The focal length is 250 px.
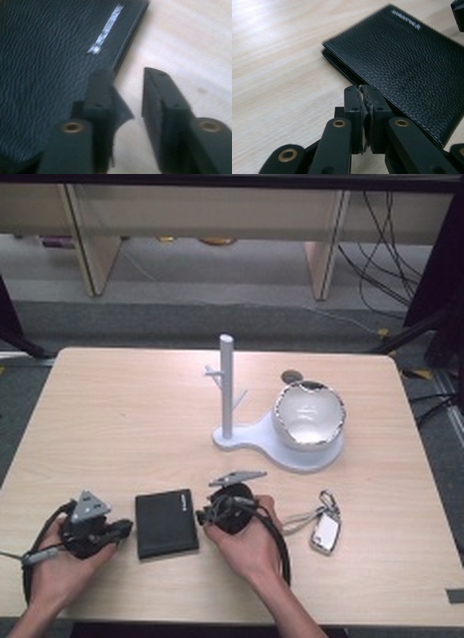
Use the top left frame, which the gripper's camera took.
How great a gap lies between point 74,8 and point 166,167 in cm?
11.3

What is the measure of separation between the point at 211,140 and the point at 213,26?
8.7cm

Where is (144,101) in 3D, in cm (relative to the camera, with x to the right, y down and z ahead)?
(1.1, 0.6, 10.1)

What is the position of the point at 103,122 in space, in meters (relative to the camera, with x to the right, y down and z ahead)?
(-0.004, 0.011, 0.075)

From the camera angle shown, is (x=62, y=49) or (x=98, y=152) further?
(x=62, y=49)

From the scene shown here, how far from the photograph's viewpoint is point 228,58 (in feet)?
0.41

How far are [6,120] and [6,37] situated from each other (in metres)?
0.06

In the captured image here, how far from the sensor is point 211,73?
12.5cm

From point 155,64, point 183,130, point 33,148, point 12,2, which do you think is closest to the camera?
point 183,130

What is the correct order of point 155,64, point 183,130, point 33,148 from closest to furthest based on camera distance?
point 183,130 → point 33,148 → point 155,64

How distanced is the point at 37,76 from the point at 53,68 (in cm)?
1.0

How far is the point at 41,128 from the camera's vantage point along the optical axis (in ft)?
0.39

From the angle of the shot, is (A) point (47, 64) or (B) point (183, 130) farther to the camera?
(A) point (47, 64)

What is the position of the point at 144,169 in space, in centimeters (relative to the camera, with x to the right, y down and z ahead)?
(1.3, 3.8, 11.9)

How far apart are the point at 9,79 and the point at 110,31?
66mm

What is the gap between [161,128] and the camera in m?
0.08

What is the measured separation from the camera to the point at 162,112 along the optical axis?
0.08m

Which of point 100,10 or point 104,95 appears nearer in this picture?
point 104,95

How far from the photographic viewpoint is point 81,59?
0.457 feet

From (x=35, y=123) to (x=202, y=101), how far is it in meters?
0.09

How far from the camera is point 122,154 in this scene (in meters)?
0.12

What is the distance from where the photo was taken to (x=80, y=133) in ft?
0.22

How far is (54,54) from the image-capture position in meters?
0.14
